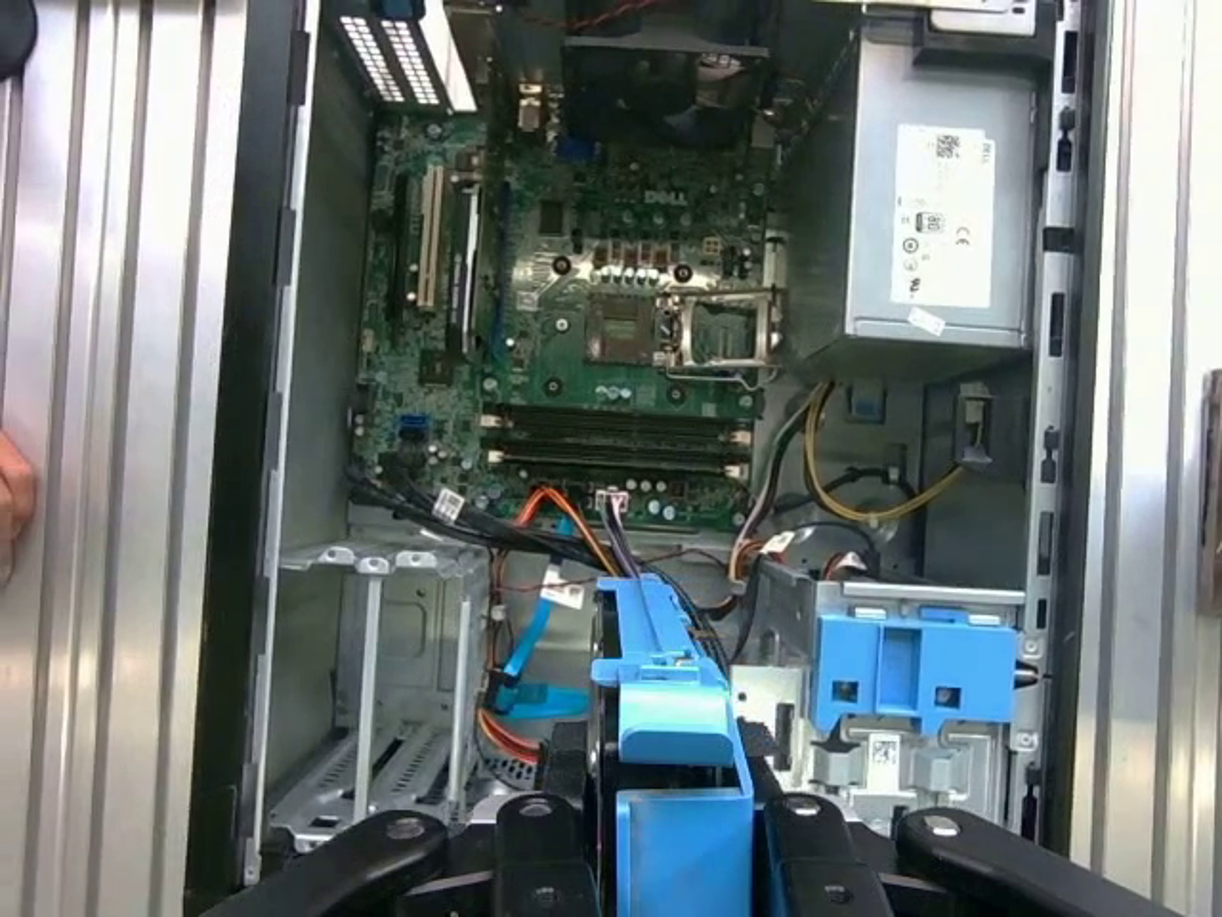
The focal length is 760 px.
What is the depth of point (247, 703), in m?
0.305
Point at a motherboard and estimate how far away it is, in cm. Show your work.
Location: (575, 300)
Edges: (364, 305), (774, 342)
Apparent size = sqrt((774 - 364)^2 + (342 - 305)^2) = 412 px
Real size ≈ 24.8 cm
Depth = focal length * real size / apparent size = 760 * 24.8 / 412 = 45.7 cm
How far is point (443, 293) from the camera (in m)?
0.462
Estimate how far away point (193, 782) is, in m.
0.301
